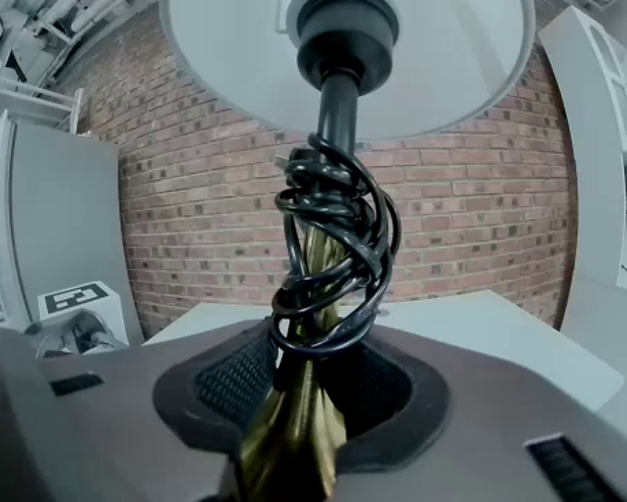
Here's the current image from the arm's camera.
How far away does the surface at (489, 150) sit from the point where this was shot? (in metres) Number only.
0.604
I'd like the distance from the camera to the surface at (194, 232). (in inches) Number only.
31.0
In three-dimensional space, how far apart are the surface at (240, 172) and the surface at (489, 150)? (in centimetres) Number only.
97.1
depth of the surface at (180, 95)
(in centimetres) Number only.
65.5
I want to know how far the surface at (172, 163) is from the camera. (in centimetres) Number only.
73.0
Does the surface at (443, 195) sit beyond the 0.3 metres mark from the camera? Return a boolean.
true
